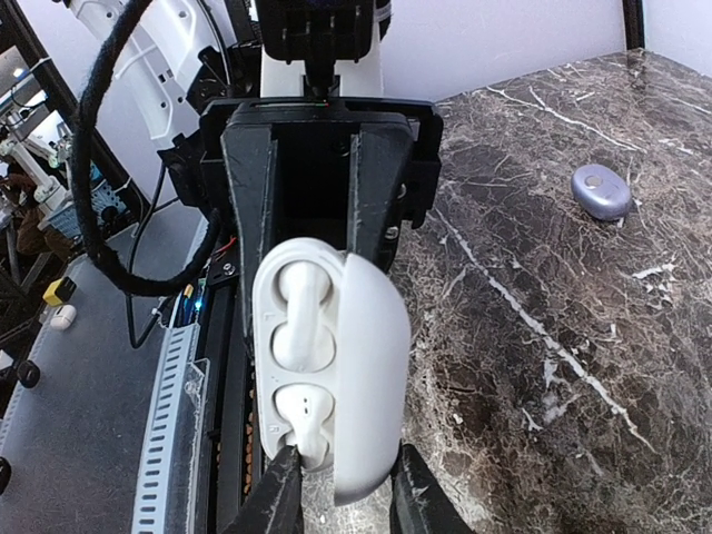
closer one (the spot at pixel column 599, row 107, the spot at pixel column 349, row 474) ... the spot at pixel column 349, row 474
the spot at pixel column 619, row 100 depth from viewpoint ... 38.3 centimeters
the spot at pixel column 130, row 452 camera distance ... 28.1 centimeters
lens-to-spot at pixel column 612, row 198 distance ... 25.6 centimeters
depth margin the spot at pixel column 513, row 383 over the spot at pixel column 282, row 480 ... 14.5 centimeters
